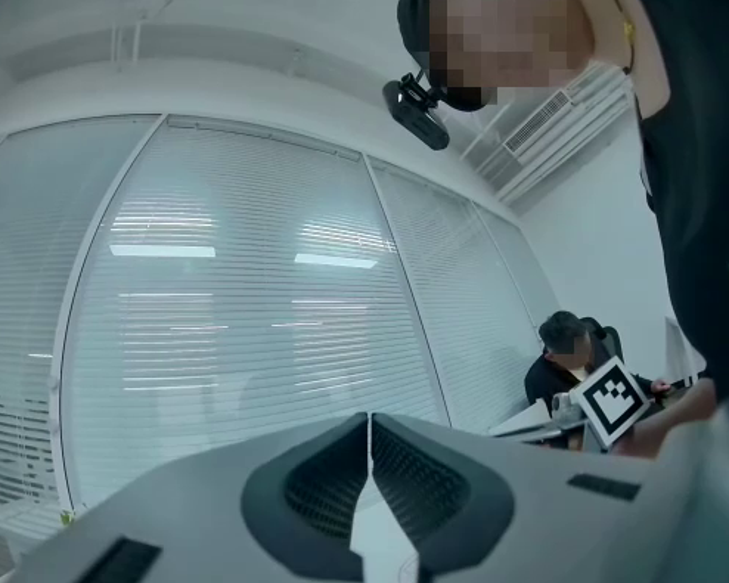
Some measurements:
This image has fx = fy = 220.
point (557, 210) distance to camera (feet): 6.6
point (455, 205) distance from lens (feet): 5.1
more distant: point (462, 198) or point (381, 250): point (462, 198)
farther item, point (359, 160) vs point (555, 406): point (359, 160)
